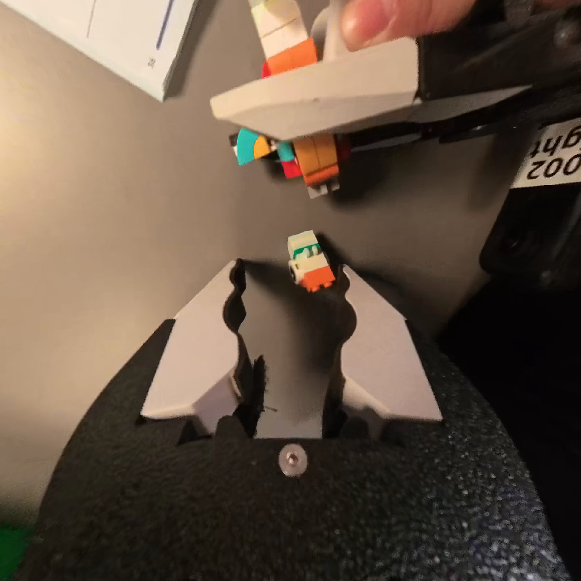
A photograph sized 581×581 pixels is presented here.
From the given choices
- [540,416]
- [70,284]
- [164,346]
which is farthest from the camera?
[540,416]

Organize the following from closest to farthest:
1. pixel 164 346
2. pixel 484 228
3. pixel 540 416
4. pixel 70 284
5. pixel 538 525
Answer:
pixel 538 525
pixel 164 346
pixel 70 284
pixel 540 416
pixel 484 228

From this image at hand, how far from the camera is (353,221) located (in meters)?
0.168

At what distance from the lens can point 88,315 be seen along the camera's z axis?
140mm

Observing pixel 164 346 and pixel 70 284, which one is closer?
pixel 164 346

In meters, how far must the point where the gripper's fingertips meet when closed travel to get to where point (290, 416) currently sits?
0.140

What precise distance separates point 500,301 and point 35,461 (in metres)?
0.369

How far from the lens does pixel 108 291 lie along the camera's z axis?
13.9 cm

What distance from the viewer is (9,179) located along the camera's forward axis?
11.1cm

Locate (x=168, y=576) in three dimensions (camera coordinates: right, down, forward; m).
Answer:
(-0.018, 0.043, 0.037)

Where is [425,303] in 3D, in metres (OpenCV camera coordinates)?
(0.120, 0.011, 0.215)

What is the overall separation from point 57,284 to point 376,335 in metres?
0.162

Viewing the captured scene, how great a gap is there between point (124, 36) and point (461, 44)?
5.12 inches

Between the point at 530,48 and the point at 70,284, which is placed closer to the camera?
the point at 530,48

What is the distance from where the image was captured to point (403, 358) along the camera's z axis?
0.077 metres

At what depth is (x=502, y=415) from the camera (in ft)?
0.575

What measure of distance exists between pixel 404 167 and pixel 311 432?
9.19 inches

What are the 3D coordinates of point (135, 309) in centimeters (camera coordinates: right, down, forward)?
(-9.3, 1.2, 14.6)

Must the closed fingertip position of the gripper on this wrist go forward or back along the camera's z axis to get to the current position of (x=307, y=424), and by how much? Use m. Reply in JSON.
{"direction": "forward", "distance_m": 0.072}

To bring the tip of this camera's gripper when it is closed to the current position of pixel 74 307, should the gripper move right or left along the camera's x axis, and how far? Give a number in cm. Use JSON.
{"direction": "left", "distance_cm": 12.1}

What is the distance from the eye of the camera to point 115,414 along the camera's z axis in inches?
2.41

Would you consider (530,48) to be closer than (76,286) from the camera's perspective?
Yes

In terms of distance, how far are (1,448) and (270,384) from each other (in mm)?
171

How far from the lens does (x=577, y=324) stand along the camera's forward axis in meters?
0.167

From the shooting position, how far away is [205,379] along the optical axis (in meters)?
0.069

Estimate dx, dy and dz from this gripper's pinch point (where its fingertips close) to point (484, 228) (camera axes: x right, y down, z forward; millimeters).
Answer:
(162, -37, 52)

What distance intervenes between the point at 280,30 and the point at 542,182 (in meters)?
0.140
